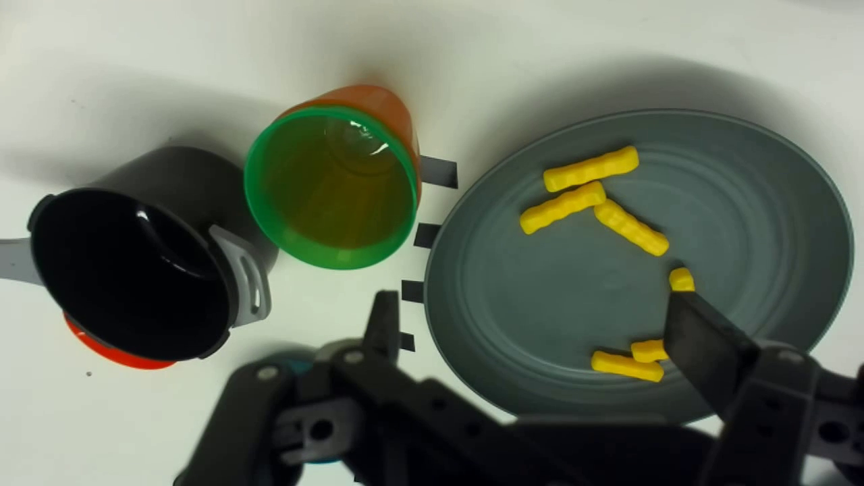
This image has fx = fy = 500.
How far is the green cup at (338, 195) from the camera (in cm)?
24.0
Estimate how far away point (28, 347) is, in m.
0.447
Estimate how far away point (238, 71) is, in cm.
28.9
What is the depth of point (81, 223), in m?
0.288
